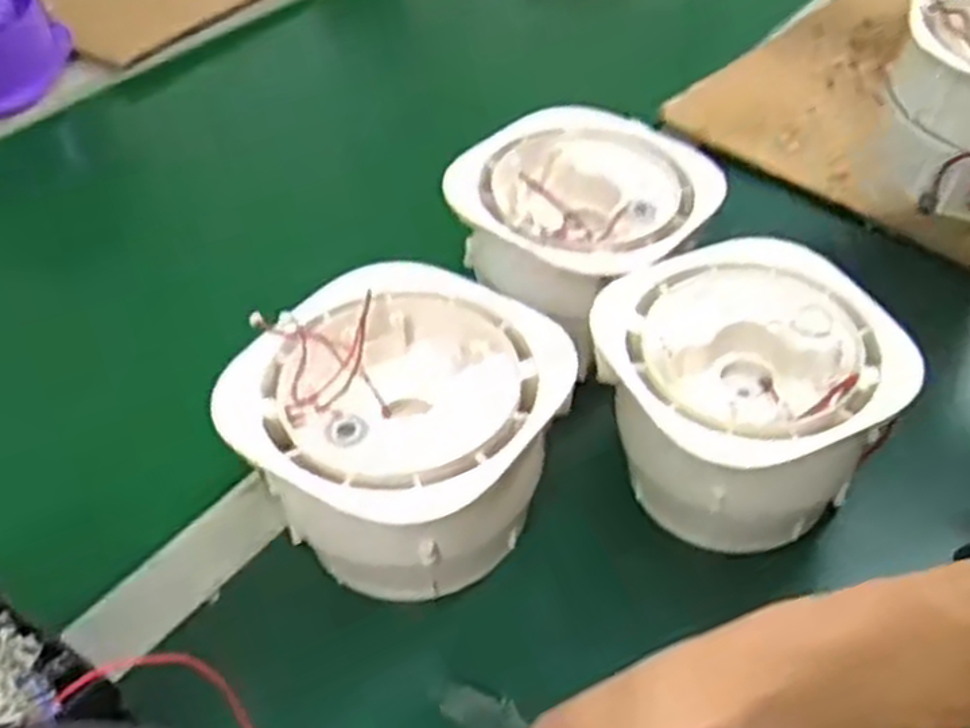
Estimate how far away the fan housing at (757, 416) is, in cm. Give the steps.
Endpoints: (596, 374), (924, 374)
Actual size: about 16.8 cm
Apparent size = 924 - 596 = 328 px
Focal length: about 970 px
Depth = focal length * actual size / apparent size = 970 * 16.8 / 328 = 49.7 cm
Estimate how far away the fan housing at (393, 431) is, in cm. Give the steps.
Endpoints: (223, 370), (530, 509)
Actual size: about 16.3 cm
Apparent size = sqrt((530 - 223)^2 + (509 - 370)^2) = 337 px
Depth = focal length * actual size / apparent size = 970 * 16.3 / 337 = 46.9 cm
